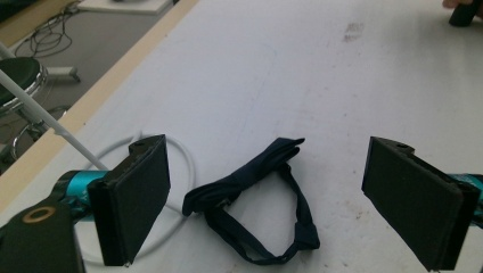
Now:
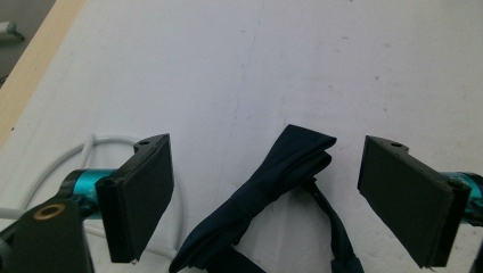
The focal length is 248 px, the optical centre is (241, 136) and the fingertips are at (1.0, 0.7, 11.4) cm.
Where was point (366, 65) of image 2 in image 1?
[338, 106]
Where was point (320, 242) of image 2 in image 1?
[290, 214]
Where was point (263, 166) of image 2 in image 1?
[255, 158]
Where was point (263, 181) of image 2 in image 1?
[253, 164]
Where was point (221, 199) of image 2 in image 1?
[224, 175]
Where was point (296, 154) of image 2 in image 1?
[278, 148]
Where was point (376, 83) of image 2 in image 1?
[344, 118]
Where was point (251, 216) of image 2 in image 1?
[243, 187]
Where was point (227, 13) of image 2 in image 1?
[247, 66]
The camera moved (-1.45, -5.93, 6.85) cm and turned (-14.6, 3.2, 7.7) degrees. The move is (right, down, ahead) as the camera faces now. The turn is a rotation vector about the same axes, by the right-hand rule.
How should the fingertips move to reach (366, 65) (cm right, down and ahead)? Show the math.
Same point in image 1: (338, 106)
Lens distortion: small
Corrected for the turn = (338, 106) rotated by (14.6, -3.2, -7.7) degrees = (319, 27)
Shift in x = 319 - 366 = -47 px
Pixels from centre = 319 - 241 = 78 px
Depth = (focal length × move right - pixels from centre × move ahead) / shift = (248 × (-1.45) - 78 × 6.85) / (-47) = (-359.6 - 534.3) / (-47) = -893.9 / (-47) = 19.0 cm
Right of the camera = (x - centre x) × depth / focal length = (366 - 241) × 19.0 / 248 = 9.6 cm
Down from the camera = (y - centre y) × depth / focal length = (65 - 136) × 19.0 / 248 = -5.4 cm
Offset = (right, down, depth) - fingertips = (9.6, -5.4, 19.0) - (1.0, 0.7, 11.4) = (8.6, -6.1, 7.6) cm
Would the fingertips close on that exact spot? no
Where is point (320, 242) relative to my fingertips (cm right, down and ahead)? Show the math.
Same point in image 1: (290, 214)
Lens distortion: small
Corrected for the turn = (290, 214) rotated by (14.6, -3.2, -7.7) degrees = (279, 142)
Shift in y = 142 - 242 = -100 px
Pixels from centre = 142 - 136 = 6 px
Depth = (focal length × move down - pixels from centre × move ahead) / shift = (248 × (-5.93) - 6 × 6.85) / (-100) = (-1470.64 - 41.1) / (-100) = -1511.74 / (-100) = 15.1 cm
Right of the camera = (x - centre x) × depth / focal length = (320 - 241) × 15.1 / 248 = 4.8 cm
Down from the camera = (y - centre y) × depth / focal length = (242 - 136) × 15.1 / 248 = 6.5 cm
Offset = (right, down, depth) - fingertips = (4.8, 6.5, 15.1) - (1.0, 0.7, 11.4) = (3.8, 5.8, 3.7) cm
Would the fingertips close on that exact spot? no
